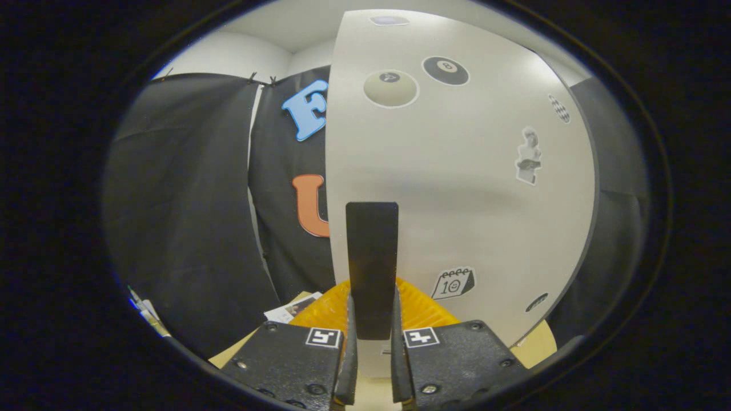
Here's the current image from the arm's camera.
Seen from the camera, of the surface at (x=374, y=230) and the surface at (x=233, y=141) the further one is the surface at (x=233, y=141).
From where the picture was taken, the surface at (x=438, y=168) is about 15.0 cm away.
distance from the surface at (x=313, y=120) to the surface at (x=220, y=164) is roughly 50.4 cm
